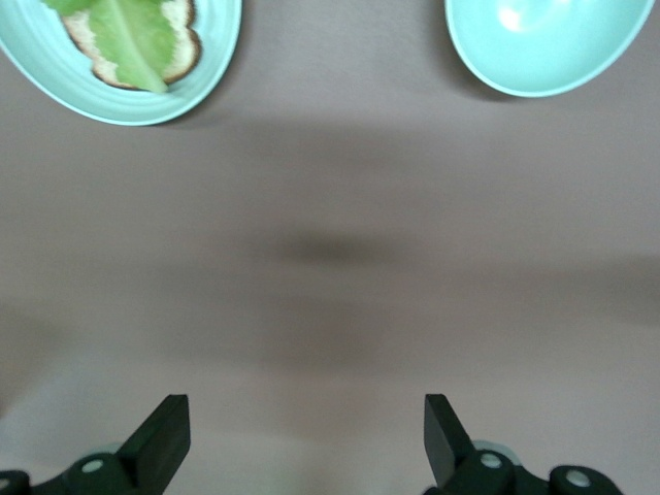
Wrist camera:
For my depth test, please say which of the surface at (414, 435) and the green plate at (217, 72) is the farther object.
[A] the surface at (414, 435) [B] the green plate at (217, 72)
A

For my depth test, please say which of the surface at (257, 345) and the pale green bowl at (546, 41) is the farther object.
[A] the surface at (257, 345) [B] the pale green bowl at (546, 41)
A

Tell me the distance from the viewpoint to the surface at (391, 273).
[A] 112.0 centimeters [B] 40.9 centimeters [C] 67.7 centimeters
B

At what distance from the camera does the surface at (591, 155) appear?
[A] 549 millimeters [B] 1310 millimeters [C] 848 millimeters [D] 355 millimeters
D

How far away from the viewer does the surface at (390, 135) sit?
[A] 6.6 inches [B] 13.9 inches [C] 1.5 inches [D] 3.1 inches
B

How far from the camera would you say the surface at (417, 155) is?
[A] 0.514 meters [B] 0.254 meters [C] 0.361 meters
C

